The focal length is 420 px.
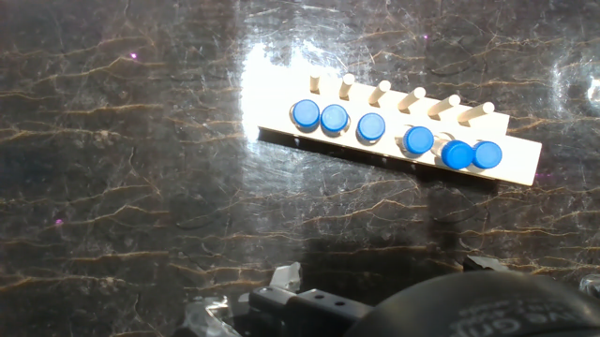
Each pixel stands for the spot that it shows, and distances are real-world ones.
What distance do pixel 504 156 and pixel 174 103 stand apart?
1.002ft

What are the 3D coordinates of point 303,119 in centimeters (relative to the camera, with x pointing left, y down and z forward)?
(0.2, -3.8, 31.2)

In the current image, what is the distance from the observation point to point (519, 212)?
1.388ft

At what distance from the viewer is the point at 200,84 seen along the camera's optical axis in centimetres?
42.2

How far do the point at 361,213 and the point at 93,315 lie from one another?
28.7 cm

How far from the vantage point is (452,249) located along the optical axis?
1.393 feet

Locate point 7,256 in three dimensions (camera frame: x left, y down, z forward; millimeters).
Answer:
(301, 86, 427)

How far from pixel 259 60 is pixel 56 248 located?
0.276 metres

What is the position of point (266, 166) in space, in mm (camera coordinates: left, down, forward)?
(39, -5, 423)

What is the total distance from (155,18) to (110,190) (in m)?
0.177

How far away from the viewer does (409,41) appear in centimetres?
42.0

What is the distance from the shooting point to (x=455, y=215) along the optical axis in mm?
424

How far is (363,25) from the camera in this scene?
0.420m

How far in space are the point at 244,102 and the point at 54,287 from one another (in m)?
0.266

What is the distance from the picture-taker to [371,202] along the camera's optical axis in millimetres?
423

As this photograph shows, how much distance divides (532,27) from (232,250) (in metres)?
0.369

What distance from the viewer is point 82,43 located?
16.59 inches

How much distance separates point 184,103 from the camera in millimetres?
423
